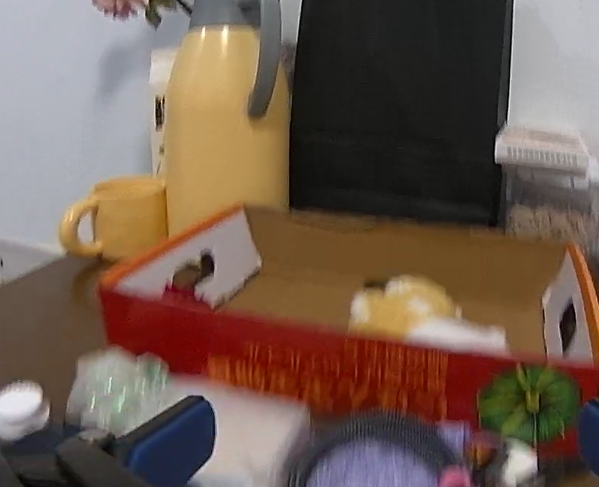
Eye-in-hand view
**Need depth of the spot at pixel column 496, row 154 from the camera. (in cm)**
approx. 53.5 cm

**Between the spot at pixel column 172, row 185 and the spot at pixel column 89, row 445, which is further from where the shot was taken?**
the spot at pixel column 172, row 185

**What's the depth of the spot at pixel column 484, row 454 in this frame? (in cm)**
approx. 26.7 cm

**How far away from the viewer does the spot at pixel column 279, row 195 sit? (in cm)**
approx. 60.9 cm

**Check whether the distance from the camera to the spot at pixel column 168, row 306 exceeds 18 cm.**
yes

